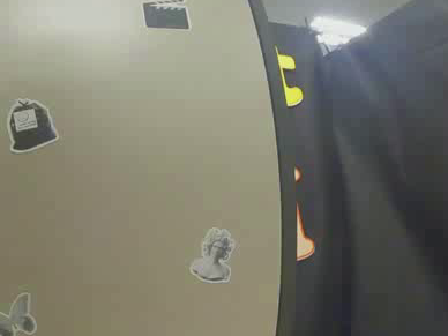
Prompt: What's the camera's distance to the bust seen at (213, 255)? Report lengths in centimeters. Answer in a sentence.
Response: The camera's distance to the bust seen at (213, 255) comes out to 30.3 centimeters.

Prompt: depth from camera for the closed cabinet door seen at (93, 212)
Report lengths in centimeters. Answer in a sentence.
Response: Along the camera's viewing axis, the closed cabinet door seen at (93, 212) is 27.7 centimeters out.

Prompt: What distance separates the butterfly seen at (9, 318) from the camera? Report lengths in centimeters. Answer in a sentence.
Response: From the viewpoint of this photo, the butterfly seen at (9, 318) is 23.7 centimeters away.

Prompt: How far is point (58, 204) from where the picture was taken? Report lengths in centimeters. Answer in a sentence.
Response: Seen from the camera, point (58, 204) lies at a depth of 26.9 centimeters.

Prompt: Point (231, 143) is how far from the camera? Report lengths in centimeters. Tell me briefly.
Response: The range from the camera to point (231, 143) is 32.4 centimeters.

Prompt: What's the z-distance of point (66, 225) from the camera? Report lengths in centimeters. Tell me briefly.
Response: Point (66, 225) appears at a camera distance of 26.8 centimeters.

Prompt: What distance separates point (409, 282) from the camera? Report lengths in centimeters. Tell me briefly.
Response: The camera is separated from point (409, 282) by 80.0 centimeters.

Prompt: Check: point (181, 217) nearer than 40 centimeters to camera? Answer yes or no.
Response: Yes

